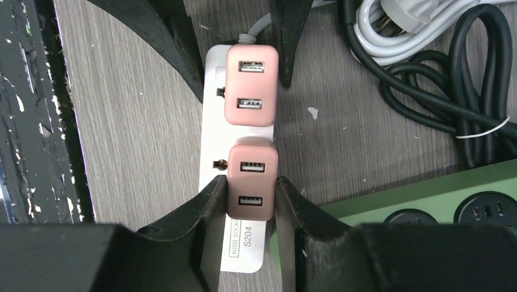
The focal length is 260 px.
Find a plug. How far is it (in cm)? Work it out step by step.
Pixel: (253, 154)
Edge pixels: (249, 219), (254, 137)
Size in pixels = sqrt((254 - 249)^2 + (219 - 137)^2) = 82 px
Physical size: about 4.3 cm
Depth = focal length * physical size / size in pixels = 260 * 4.3 / 82 = 13.6 cm
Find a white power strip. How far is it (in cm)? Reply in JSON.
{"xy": [244, 232], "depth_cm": 17.1}
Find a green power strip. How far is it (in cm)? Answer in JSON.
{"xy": [435, 196], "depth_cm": 16.3}
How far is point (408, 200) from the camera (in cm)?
16.9
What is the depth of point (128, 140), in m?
0.213
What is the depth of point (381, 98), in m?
0.201
